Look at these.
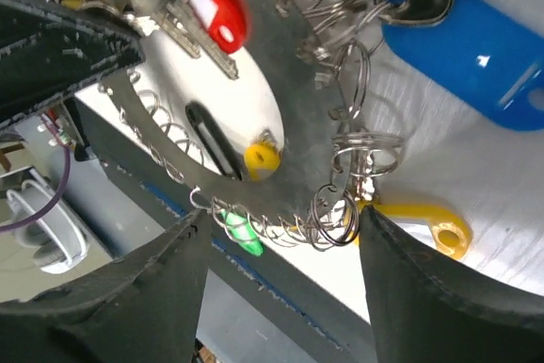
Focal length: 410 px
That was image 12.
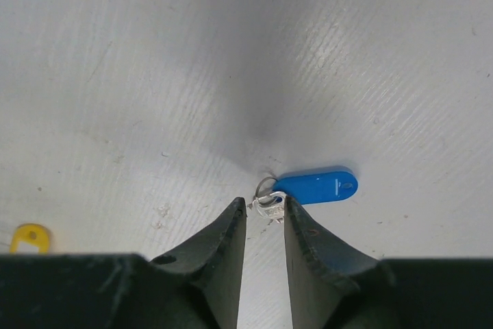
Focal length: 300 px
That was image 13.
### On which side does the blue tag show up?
Right.

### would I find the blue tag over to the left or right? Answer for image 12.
Right.

